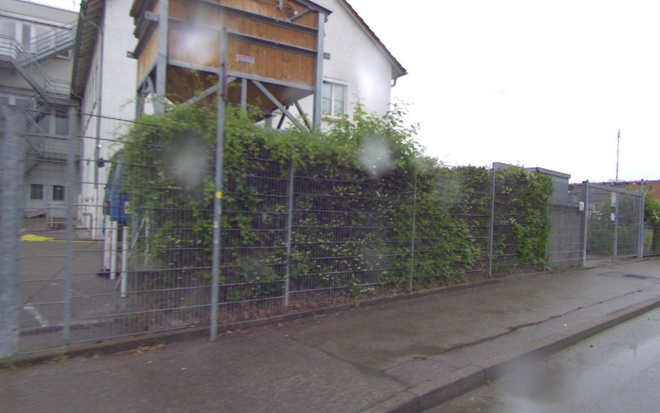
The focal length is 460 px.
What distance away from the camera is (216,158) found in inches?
202

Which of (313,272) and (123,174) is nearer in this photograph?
(123,174)

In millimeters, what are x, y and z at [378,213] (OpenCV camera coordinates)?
(714, 103, 6951)

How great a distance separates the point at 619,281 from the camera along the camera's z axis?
10.1 meters

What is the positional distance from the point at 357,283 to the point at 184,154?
9.97 ft

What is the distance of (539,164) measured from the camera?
11.2 meters

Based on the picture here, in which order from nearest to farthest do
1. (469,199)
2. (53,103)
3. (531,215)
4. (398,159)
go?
1. (398,159)
2. (469,199)
3. (531,215)
4. (53,103)

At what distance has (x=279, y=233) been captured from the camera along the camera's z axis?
5846mm

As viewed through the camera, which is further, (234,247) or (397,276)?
(397,276)

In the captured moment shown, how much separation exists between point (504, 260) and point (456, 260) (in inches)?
70.0

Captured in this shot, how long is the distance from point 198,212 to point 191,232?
0.75 ft

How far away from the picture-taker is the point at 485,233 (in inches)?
357

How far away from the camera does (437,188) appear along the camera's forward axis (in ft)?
25.7

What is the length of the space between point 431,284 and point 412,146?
2252 millimetres

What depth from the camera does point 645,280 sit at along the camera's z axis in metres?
10.6

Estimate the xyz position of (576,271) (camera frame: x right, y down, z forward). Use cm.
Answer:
(579, 148, 1137)

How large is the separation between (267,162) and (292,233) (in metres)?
0.93

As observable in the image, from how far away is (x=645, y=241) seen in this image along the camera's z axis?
16.2 m

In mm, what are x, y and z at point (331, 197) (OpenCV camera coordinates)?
(18, -116, 6348)

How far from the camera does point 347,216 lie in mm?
6617

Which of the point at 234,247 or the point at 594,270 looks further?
the point at 594,270

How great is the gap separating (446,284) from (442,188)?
1.57 m

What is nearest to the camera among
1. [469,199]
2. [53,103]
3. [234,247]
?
[234,247]
